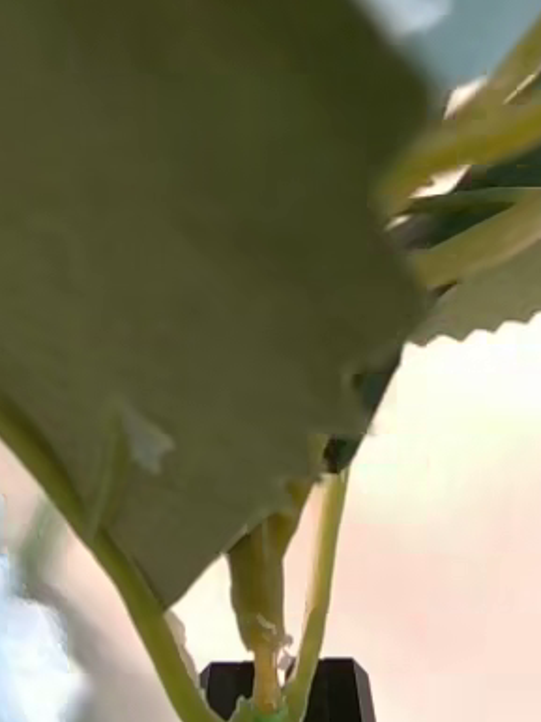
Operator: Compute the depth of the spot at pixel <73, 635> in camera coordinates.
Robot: 24.8 cm.
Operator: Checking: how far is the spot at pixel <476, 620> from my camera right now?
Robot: 21.6 cm.
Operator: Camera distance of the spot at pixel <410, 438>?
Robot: 22.5 cm.
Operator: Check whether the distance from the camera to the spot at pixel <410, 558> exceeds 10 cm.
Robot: Yes.
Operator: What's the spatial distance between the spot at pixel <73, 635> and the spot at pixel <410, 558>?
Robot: 11.4 cm.
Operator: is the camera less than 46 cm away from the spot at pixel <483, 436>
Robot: Yes.
